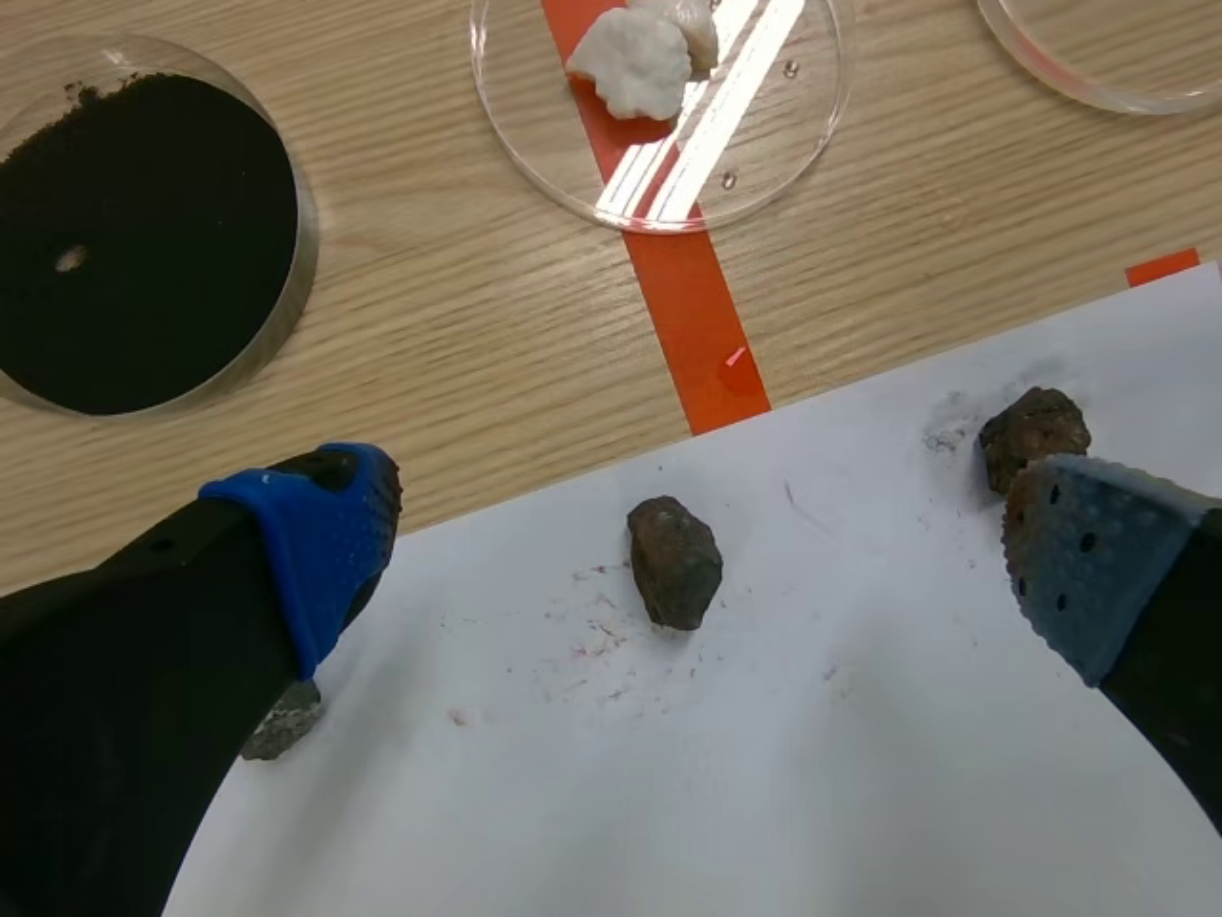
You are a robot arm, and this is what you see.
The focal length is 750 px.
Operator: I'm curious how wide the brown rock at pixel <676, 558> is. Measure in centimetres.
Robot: 1.9 cm
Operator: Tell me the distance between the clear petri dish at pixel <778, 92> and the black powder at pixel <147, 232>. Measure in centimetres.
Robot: 15.7 cm
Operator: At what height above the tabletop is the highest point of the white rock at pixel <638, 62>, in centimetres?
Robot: 1.5 cm
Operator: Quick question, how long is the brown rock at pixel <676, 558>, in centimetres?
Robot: 2.9 cm
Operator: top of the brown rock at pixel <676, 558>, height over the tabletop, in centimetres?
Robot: 1.8 cm
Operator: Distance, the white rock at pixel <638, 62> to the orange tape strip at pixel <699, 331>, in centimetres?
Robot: 6.3 cm
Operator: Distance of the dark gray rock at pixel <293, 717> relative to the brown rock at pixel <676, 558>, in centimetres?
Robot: 8.8 cm
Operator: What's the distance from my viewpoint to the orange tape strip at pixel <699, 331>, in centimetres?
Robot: 18.2 cm
